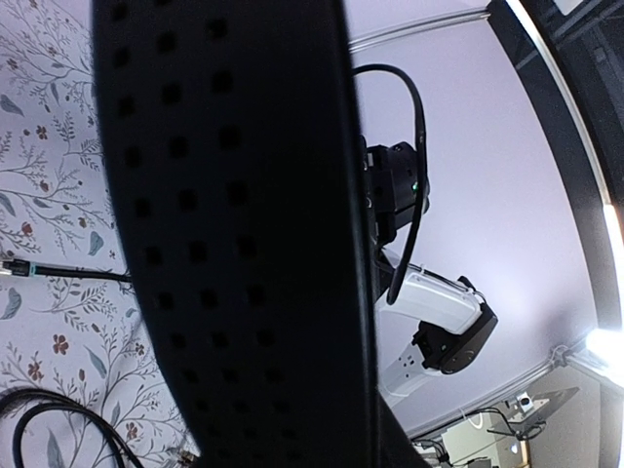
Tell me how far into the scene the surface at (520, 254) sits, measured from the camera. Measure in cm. 77.9
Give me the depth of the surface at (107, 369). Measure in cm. 23.1
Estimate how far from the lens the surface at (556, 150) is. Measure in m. 1.916
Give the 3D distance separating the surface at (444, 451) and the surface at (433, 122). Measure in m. 0.902
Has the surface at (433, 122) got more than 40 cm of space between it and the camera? Yes
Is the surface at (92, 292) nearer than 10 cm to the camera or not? No
